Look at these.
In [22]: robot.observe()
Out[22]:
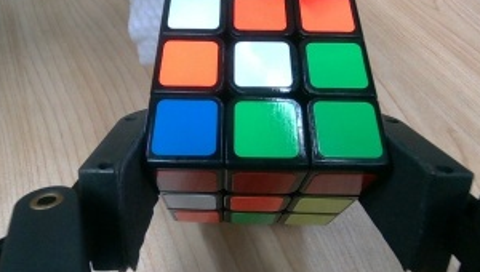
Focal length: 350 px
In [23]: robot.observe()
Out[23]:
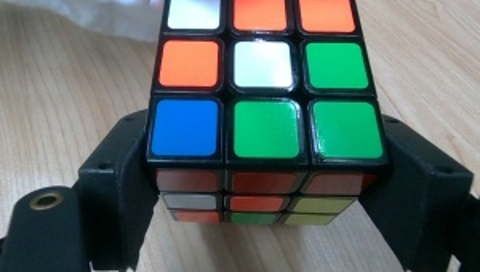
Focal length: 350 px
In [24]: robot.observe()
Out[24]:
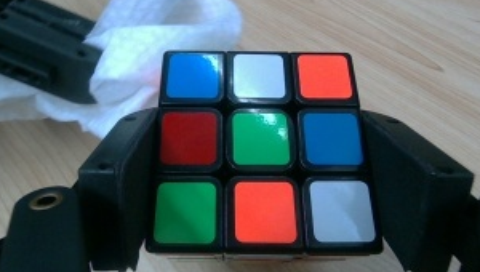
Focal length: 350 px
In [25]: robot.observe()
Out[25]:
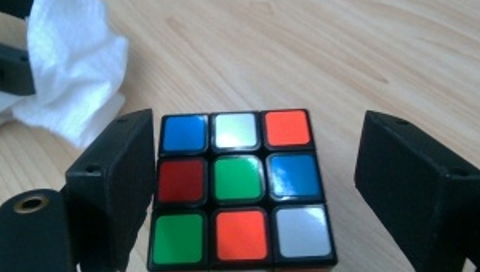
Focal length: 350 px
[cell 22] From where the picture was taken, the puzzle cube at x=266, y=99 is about 0.074 metres away.
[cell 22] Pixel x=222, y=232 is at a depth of 0.141 metres.
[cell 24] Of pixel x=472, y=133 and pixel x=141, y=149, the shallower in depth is pixel x=141, y=149.
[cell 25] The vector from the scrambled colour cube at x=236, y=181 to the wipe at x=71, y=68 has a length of 0.111 metres.
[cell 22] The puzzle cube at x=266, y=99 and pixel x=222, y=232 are 0.083 metres apart.
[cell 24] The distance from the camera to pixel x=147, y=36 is 0.110 metres.
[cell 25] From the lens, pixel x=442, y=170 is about 0.064 metres away.
